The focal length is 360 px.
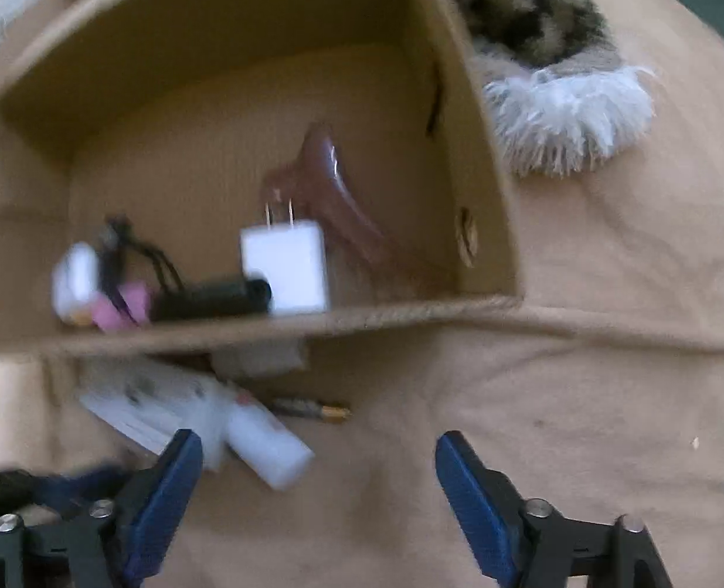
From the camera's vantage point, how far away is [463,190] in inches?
5.39

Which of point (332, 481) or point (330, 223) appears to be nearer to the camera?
point (332, 481)

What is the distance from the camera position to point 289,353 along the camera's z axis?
0.536 ft

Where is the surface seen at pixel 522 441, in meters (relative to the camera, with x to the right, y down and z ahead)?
(0.077, 0.066, 0.147)

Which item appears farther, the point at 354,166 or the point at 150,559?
the point at 354,166

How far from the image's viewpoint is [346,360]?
0.170m

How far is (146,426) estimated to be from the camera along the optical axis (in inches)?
5.48

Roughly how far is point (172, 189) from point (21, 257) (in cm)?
12.1

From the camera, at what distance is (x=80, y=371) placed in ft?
0.610

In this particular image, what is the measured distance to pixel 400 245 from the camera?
184 mm

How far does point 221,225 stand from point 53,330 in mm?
152

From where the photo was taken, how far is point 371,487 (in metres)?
0.148

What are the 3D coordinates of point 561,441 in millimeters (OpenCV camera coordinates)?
(98, 66, 144)

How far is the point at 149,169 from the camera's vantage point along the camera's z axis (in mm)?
206

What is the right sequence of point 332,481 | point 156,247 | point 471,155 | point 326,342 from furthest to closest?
point 156,247
point 326,342
point 332,481
point 471,155

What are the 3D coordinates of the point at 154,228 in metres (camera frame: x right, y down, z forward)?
(-0.131, -0.046, 0.202)

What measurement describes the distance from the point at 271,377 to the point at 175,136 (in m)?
0.174

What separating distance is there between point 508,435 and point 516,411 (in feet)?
0.039

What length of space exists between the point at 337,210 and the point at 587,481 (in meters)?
0.189

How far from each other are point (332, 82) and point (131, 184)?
0.495ft

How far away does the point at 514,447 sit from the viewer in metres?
0.147

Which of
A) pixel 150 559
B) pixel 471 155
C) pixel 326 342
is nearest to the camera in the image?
pixel 150 559
